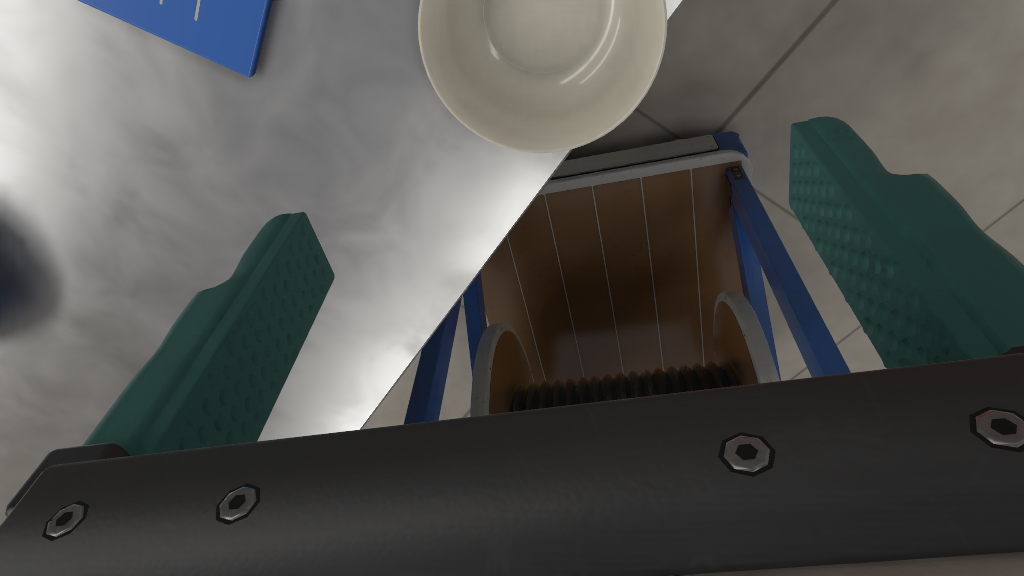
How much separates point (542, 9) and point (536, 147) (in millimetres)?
69

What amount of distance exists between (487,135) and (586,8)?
8.0 centimetres

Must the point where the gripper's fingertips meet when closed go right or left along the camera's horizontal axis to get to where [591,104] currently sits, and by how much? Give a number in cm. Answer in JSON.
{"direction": "right", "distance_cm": 3.4}

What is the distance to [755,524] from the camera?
52 mm

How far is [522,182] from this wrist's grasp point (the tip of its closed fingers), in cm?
23.8

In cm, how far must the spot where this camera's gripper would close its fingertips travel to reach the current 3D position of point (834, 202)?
6.2

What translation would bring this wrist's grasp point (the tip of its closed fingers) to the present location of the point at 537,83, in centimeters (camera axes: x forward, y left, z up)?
(18.9, -0.7, 8.9)

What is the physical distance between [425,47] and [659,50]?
0.345 feet

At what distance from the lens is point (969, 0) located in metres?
1.085

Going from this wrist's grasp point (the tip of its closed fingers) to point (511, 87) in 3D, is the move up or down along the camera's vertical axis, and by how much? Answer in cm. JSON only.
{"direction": "up", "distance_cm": 8.6}

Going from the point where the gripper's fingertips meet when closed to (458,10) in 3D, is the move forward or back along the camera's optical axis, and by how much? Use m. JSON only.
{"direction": "forward", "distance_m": 0.164}

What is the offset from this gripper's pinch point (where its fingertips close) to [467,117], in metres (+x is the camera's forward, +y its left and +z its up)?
(0.163, 0.028, 0.064)

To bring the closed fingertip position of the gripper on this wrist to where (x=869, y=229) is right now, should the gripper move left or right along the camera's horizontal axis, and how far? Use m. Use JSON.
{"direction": "right", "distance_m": 0.050}

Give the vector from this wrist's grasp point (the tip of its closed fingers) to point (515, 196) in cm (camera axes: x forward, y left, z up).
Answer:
(24.0, 0.5, 3.6)

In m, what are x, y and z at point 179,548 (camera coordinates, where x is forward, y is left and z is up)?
(0.064, 0.033, -0.026)

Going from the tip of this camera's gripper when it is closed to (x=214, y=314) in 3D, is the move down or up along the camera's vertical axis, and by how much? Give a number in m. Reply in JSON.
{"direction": "down", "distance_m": 0.024}

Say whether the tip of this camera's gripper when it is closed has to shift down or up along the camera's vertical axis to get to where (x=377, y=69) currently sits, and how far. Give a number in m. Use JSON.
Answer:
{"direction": "up", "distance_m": 0.099}

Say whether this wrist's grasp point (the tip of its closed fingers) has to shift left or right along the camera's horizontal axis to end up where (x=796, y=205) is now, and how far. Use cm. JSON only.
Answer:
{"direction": "right", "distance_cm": 5.4}

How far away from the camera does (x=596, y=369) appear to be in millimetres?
1422

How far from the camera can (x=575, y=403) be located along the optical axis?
3.473 feet
